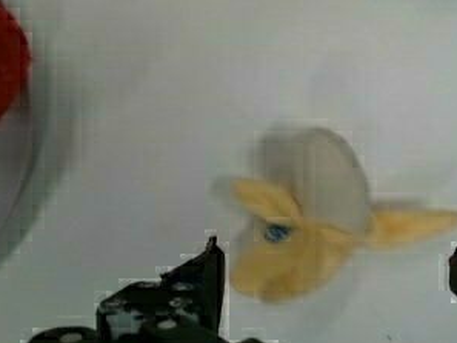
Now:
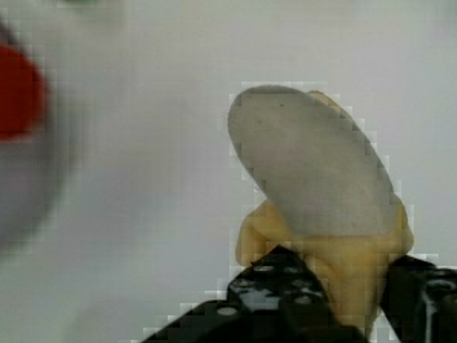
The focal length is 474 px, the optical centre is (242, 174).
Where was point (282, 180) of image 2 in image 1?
moved
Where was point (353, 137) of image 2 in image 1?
moved
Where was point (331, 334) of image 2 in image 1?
on the gripper
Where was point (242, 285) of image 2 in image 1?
on the gripper
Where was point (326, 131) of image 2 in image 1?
moved
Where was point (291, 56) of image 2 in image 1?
out of view
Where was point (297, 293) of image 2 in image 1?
on the gripper
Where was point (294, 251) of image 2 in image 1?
on the gripper
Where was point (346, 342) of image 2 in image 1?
on the gripper
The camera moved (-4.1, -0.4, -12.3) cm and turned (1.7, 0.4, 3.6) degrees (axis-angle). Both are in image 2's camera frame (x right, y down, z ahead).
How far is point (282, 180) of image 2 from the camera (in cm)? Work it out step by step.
In image 1: it moved, so can't triangulate
Depth ≈ 15.6 cm
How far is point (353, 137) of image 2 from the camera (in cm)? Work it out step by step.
In image 1: it moved, so can't triangulate
Depth ≈ 16.0 cm
